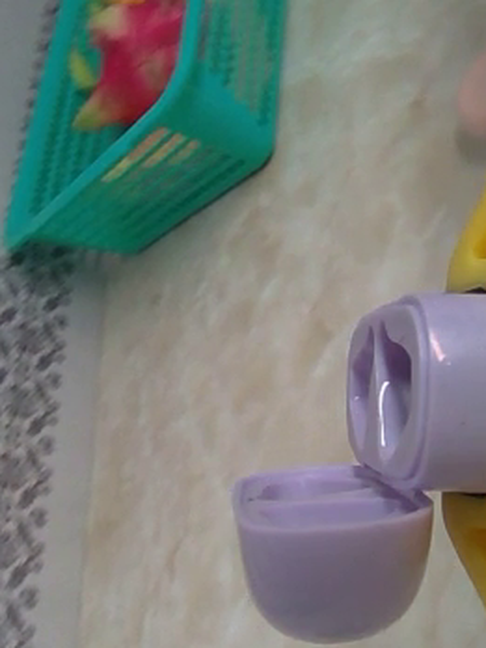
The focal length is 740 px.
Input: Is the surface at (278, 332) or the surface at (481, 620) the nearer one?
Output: surface at (481, 620)
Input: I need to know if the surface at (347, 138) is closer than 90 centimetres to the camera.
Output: Yes.
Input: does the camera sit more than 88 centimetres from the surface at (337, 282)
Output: No.
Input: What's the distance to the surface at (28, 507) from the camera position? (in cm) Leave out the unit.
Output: 53.1
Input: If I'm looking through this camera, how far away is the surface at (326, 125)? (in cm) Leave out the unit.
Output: 50.2
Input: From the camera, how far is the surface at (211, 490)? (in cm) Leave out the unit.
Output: 45.0
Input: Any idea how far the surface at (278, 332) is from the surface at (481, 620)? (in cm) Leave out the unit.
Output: 22.1
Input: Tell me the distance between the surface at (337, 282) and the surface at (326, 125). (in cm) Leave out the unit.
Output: 12.7
